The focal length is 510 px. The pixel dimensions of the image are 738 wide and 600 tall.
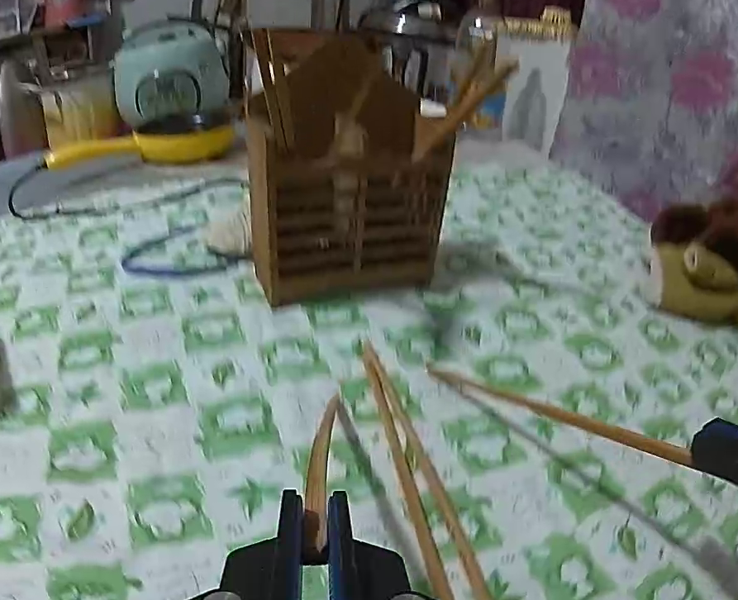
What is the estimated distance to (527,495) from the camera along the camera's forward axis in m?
0.263

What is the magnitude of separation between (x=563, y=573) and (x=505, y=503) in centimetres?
5.2

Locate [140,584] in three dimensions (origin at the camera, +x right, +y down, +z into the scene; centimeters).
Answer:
(-10.5, 13.0, 19.1)

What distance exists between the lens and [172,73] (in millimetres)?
784

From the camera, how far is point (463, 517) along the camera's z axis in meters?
0.247

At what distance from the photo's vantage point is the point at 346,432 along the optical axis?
11.36 inches

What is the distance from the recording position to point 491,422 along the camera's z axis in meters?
0.308

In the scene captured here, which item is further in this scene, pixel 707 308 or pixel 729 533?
pixel 707 308

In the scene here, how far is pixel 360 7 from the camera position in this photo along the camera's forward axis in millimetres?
2254

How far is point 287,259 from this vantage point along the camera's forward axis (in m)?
0.369

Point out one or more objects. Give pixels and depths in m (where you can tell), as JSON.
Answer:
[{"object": "slatted wooden utensil holder", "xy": [349, 214], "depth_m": 0.370}, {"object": "wooden chopstick", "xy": [321, 443]}, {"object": "blue cable", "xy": [172, 271]}, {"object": "yellow pan", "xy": [164, 148], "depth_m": 0.644}]

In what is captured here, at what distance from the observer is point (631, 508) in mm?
257

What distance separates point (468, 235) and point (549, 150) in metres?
0.576

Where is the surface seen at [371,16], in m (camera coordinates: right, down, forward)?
(0.021, -0.633, 1.004)

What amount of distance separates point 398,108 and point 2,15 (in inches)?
79.24

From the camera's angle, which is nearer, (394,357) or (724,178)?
(394,357)

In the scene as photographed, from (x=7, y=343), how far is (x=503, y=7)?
110.9 centimetres

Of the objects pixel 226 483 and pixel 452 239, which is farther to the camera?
pixel 452 239
